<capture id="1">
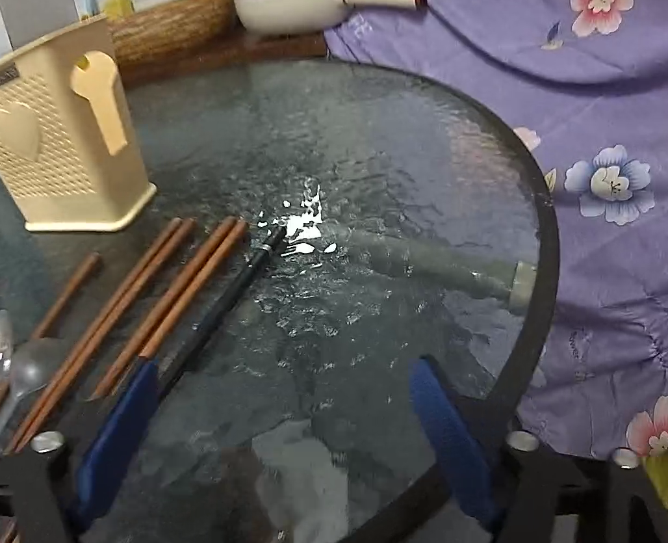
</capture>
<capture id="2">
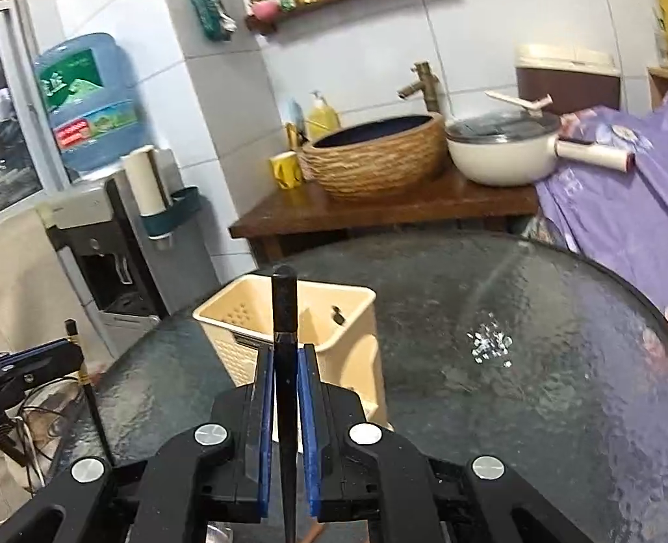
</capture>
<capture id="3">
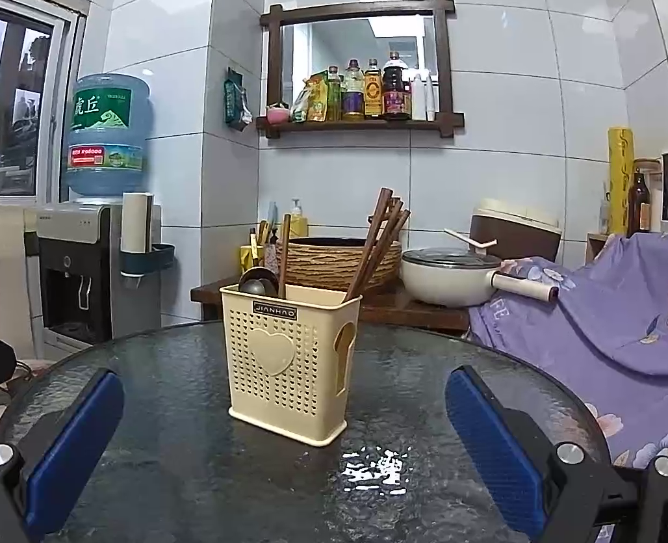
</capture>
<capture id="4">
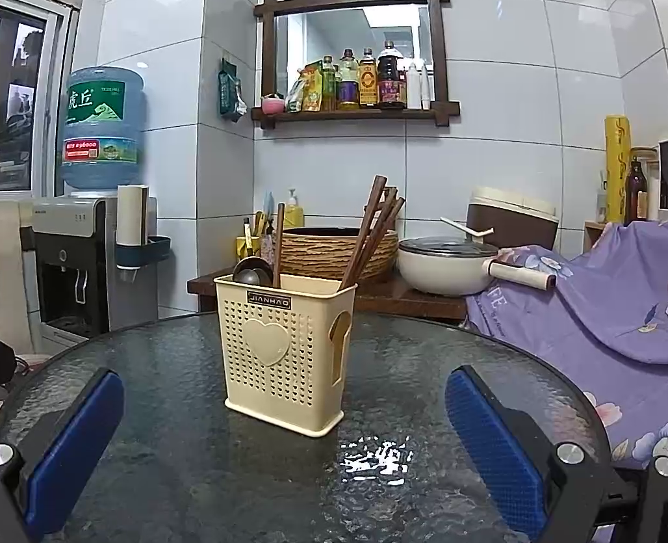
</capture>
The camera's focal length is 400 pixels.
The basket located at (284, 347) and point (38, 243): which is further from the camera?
Point (38, 243).

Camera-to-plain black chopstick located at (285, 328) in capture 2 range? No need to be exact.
120 millimeters.

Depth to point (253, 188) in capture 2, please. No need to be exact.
1196 millimeters.

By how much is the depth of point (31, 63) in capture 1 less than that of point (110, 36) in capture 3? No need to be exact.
1014 millimeters.

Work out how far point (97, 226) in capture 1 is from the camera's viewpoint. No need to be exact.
273 millimeters.

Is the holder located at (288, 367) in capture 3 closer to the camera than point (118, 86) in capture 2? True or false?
True.

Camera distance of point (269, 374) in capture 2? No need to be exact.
104 millimeters.

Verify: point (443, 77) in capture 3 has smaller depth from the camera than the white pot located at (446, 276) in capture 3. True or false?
False.

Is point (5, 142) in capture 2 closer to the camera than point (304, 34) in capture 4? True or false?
True.

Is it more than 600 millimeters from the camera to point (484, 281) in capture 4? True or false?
True.

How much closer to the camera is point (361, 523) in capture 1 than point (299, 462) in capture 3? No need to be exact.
242 millimeters.

